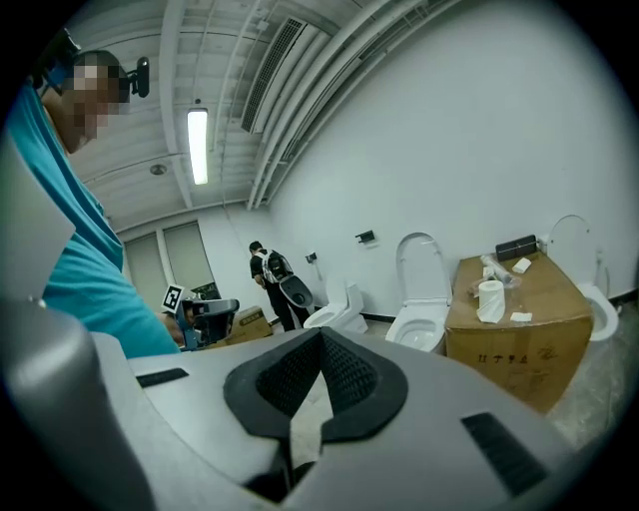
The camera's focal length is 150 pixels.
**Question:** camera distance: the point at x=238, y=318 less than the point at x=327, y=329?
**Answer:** No.

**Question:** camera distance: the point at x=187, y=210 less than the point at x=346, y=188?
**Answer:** No.

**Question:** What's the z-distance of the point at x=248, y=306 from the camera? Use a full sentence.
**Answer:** The distance from the camera to the point at x=248, y=306 comes out to 2.69 m.

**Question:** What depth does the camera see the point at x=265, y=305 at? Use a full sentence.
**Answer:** Looking through the camera, the point at x=265, y=305 is about 2.87 m away.

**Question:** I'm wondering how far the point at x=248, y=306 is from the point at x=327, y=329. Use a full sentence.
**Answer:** Going straight from the point at x=327, y=329 to the point at x=248, y=306 covers 3.13 m.

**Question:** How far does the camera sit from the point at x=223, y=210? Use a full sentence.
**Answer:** The distance from the camera to the point at x=223, y=210 is 2.73 m.

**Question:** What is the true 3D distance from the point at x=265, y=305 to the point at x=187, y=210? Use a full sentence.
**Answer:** The real-world distance between the point at x=265, y=305 and the point at x=187, y=210 is approximately 2.40 m.

